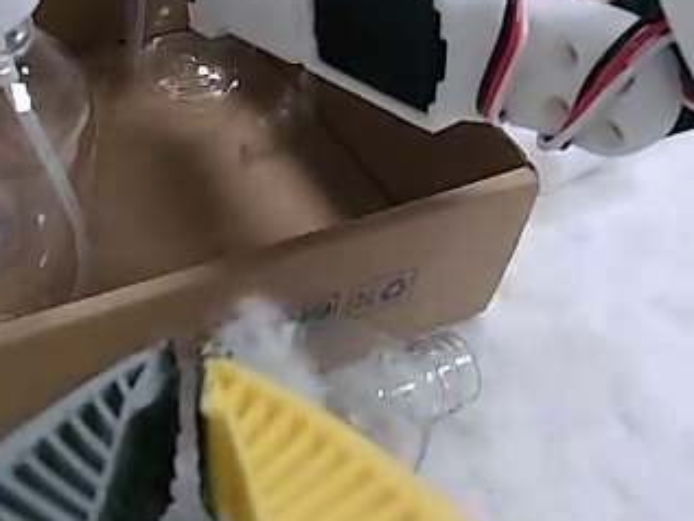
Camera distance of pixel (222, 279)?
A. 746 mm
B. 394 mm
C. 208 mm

C

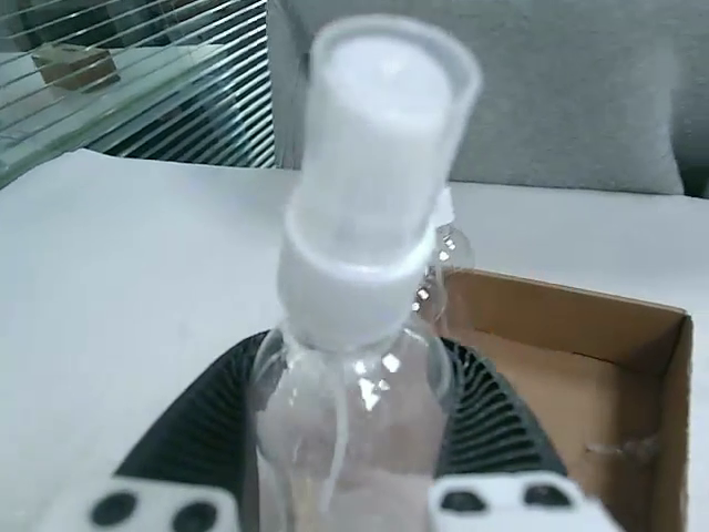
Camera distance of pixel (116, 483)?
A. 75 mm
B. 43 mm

A

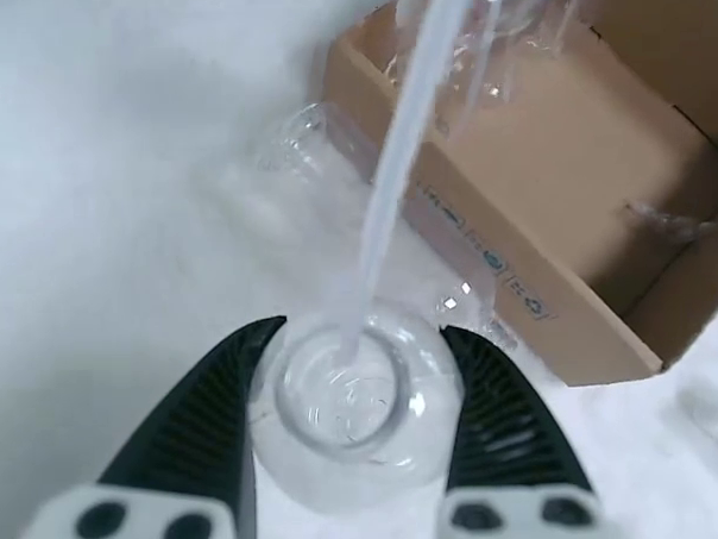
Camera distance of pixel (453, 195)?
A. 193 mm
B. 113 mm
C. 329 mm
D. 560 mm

A

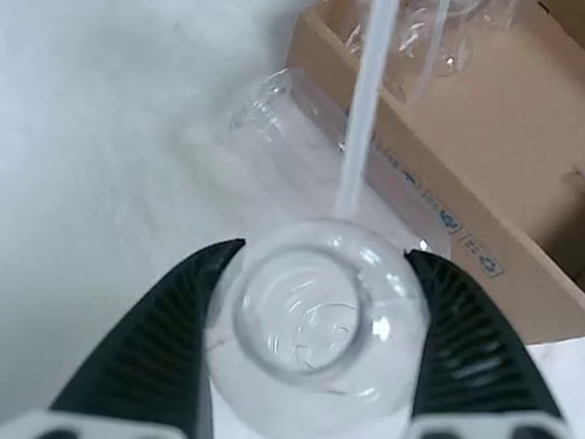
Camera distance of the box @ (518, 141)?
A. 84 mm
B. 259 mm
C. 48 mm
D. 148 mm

B

